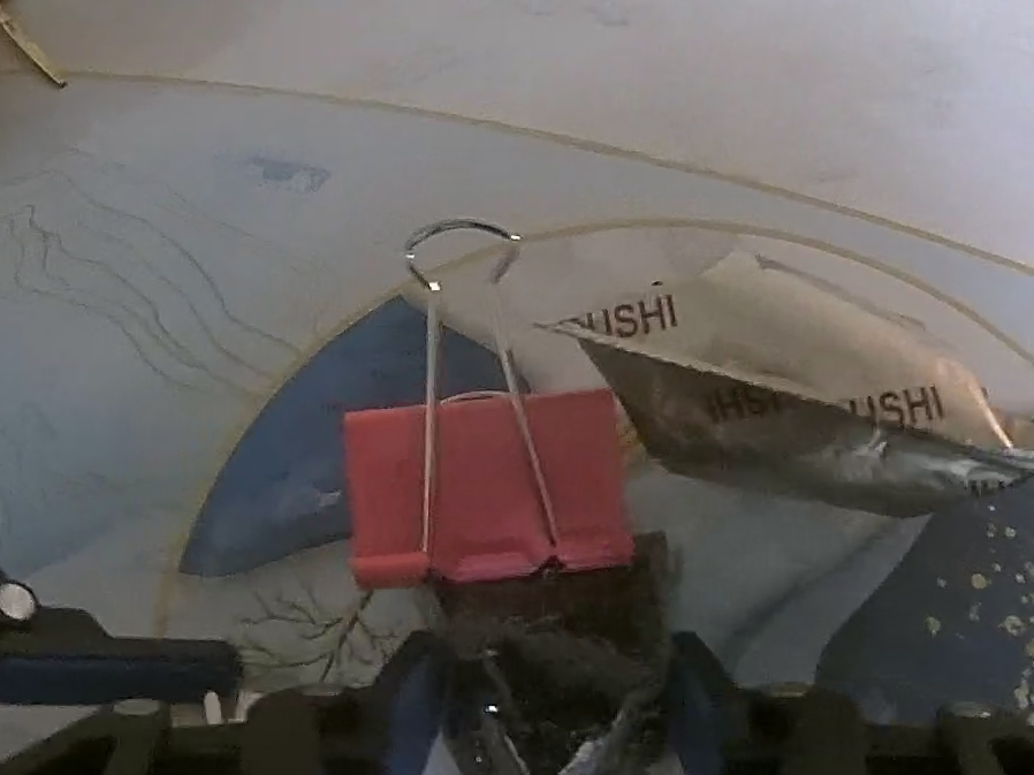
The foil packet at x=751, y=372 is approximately 39 millimetres in width.
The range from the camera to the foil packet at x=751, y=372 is 146 millimetres.
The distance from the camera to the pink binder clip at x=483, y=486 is 146 millimetres.
